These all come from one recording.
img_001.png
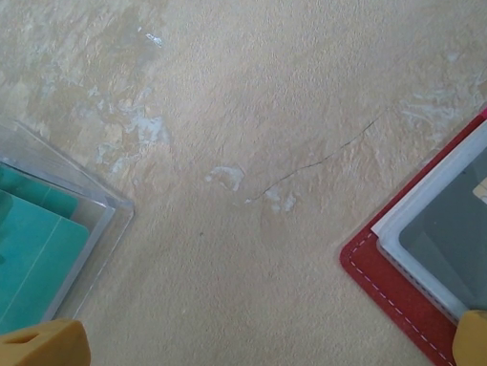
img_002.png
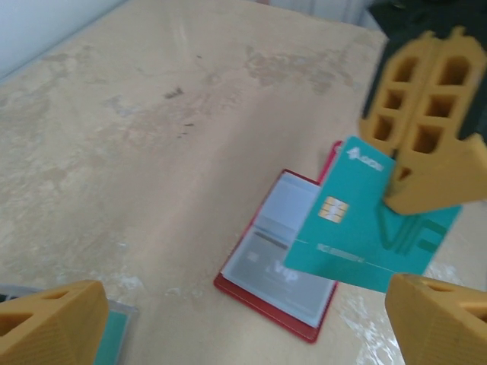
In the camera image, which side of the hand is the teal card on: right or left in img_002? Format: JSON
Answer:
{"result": "right"}
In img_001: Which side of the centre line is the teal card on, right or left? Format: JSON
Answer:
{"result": "left"}
